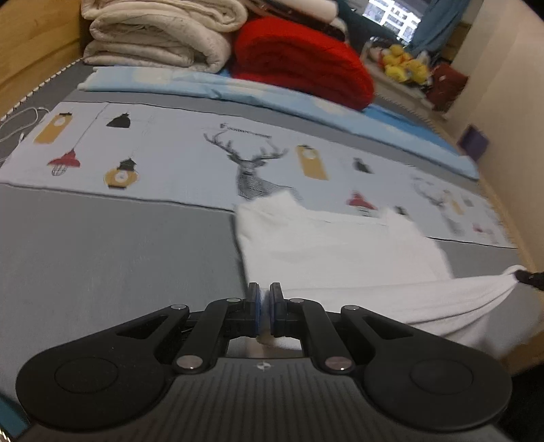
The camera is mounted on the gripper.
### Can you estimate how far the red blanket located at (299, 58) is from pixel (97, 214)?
about 78.8 centimeters

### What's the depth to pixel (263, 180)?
about 48.6 centimeters

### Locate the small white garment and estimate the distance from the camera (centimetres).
(340, 245), 43.4 centimeters

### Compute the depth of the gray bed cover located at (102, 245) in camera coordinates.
about 30.4 centimeters

